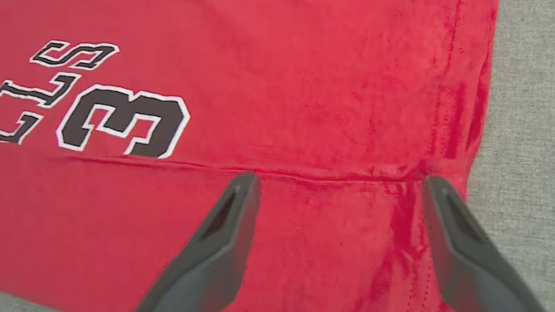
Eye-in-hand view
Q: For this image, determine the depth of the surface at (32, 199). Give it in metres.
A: approx. 0.231 metres
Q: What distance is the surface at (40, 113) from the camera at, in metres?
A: approx. 0.265 metres
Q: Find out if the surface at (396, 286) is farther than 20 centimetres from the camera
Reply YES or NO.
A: NO
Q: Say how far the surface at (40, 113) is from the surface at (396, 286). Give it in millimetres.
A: approx. 235 millimetres
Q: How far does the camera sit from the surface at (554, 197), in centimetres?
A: approx. 15.0 centimetres
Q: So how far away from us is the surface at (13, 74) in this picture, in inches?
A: approx. 11.7 inches
